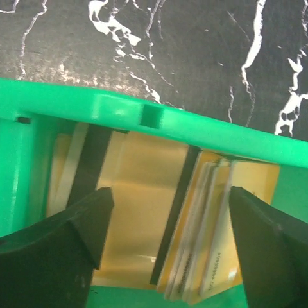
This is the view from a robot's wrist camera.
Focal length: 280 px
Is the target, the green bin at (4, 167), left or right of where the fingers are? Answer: Left.
